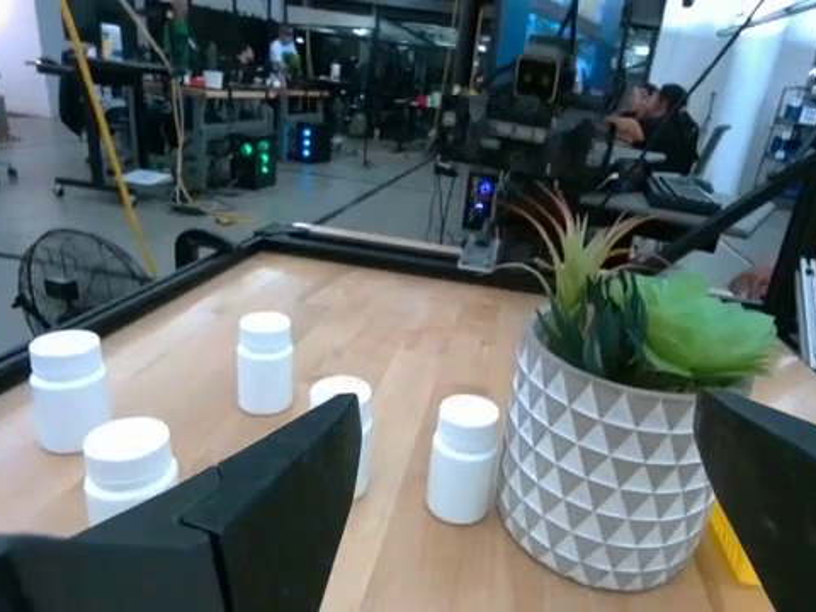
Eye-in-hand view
Input: Which way would a fan aimed from the bottle at 70,393 at the potted plant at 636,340 push the air, left or right as seen by the camera?
Output: right
Input: Nudge the bottle at 70,393 a little rightward in the picture: are the potted plant and the bottle at 70,393 then further apart or closer together?
Output: closer together
